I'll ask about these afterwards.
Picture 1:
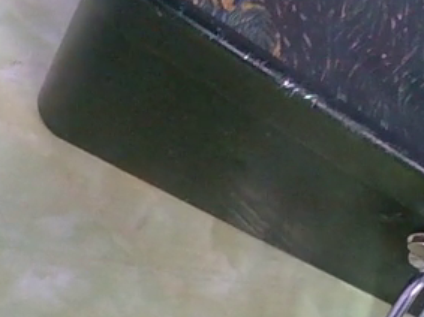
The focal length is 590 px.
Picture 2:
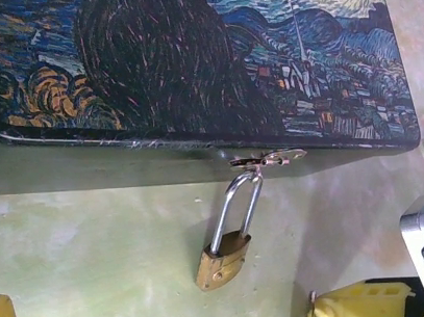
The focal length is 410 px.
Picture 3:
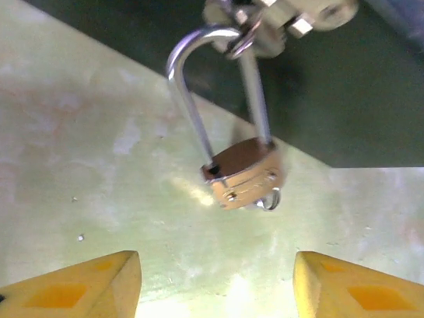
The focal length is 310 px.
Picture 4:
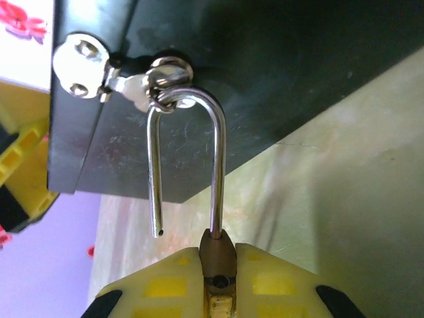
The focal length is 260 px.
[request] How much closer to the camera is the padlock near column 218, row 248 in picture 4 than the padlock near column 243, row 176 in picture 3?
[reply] 23 millimeters
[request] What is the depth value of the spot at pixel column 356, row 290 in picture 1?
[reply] 219 millimeters
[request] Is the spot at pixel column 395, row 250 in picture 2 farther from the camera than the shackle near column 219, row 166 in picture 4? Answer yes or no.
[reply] yes
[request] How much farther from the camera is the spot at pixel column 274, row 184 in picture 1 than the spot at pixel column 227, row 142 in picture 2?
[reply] 23 millimeters
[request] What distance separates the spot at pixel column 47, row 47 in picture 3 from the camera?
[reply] 104 millimeters
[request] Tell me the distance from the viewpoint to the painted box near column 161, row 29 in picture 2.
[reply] 137 millimeters
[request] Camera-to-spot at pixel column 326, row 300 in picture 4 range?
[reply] 57 millimeters
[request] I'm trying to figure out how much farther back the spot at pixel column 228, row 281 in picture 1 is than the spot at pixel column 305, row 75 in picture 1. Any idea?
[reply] 72 millimeters
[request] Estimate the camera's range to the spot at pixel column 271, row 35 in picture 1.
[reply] 126 millimeters
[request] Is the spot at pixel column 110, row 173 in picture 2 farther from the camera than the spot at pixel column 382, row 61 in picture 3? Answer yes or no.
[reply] yes
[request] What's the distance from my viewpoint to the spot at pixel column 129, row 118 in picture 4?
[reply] 95 millimeters
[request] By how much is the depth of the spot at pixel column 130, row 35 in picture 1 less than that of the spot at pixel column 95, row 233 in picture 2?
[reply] 64 millimeters
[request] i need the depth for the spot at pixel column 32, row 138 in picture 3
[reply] 101 millimeters
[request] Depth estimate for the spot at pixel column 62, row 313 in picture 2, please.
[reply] 175 millimeters
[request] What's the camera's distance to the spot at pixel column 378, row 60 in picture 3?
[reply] 80 millimeters
